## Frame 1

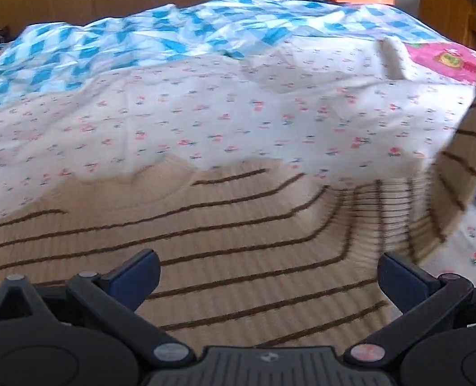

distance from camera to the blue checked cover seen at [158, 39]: 694 mm.
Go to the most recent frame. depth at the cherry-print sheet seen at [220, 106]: 456 mm.
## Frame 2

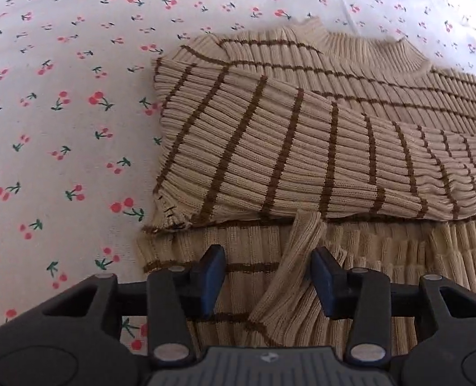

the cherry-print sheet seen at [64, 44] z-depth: 236 mm.
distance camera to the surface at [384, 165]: 190 mm.
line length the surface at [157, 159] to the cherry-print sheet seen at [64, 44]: 148 mm.
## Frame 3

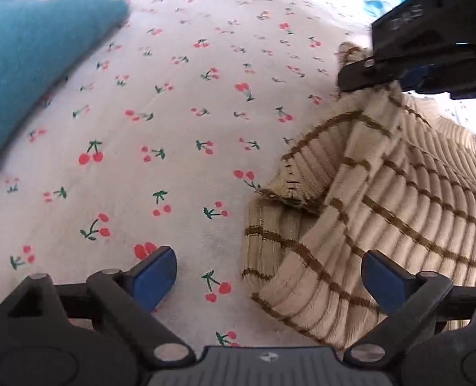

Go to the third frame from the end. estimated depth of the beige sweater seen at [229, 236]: 298 mm.
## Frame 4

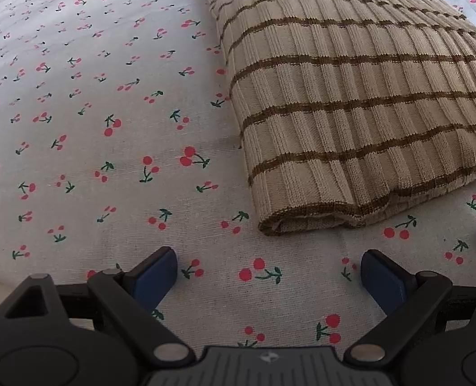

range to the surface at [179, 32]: 267 mm.
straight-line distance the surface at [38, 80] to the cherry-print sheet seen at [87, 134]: 120 mm.
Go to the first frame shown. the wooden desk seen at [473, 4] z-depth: 1005 mm.
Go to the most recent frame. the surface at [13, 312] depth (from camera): 70 mm.
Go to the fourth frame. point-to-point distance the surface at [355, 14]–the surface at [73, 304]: 197 mm.
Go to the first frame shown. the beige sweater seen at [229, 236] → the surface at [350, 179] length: 141 mm.
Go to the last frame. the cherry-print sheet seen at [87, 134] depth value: 216 mm.
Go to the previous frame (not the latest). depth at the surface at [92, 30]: 220 mm.
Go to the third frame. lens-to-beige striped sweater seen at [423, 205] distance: 194 mm.
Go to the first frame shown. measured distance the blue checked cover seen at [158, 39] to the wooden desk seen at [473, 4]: 1311 mm.
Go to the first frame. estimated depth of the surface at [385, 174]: 328 mm.
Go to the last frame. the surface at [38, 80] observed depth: 266 mm.
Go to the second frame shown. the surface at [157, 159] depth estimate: 200 mm.
